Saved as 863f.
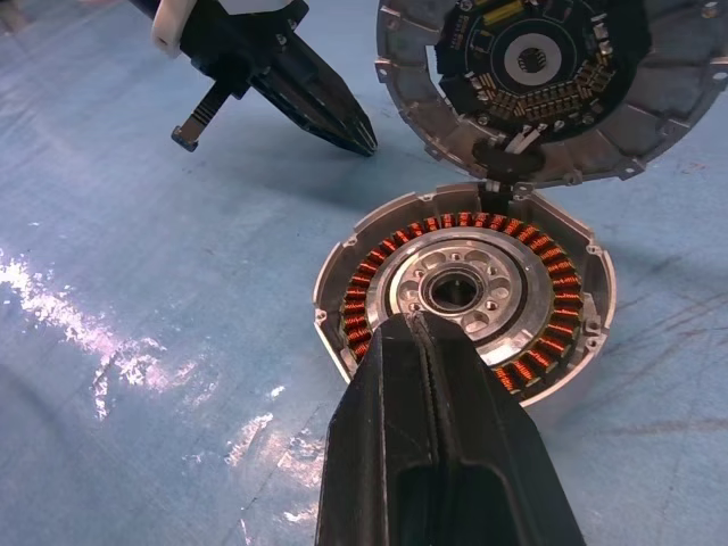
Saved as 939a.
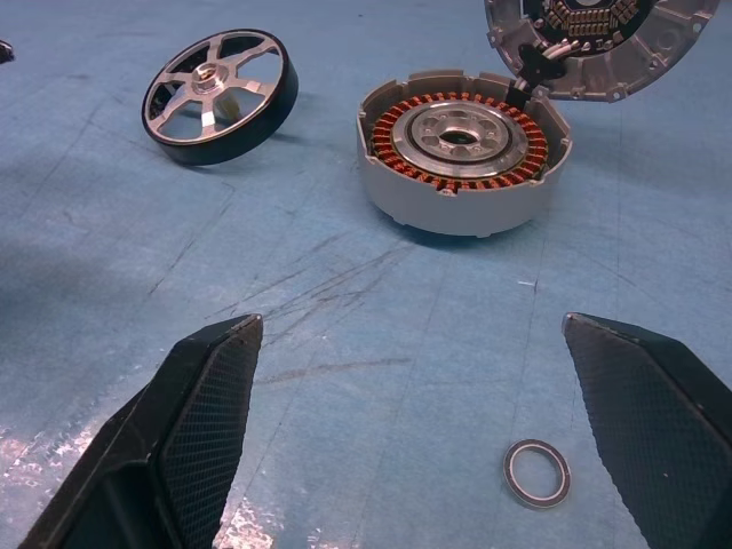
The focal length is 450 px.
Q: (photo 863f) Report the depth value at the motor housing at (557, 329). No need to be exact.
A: Maybe 14 cm.
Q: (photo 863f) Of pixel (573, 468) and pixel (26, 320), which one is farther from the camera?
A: pixel (26, 320)
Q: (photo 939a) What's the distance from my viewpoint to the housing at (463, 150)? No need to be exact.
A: Roughly 21 cm.
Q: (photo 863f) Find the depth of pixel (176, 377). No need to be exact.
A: About 20 cm from the camera.
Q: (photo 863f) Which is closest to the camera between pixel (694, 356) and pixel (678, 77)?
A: Pixel (678, 77) is nearer the lens.
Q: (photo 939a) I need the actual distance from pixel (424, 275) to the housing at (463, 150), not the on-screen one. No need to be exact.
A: Around 6 cm.
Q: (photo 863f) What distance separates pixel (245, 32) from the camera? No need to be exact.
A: The camera is 22 cm from pixel (245, 32).
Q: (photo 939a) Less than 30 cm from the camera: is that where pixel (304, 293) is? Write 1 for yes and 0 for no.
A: 1
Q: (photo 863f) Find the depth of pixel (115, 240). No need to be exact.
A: Around 27 cm.
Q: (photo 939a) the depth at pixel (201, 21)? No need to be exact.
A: Close to 37 cm.
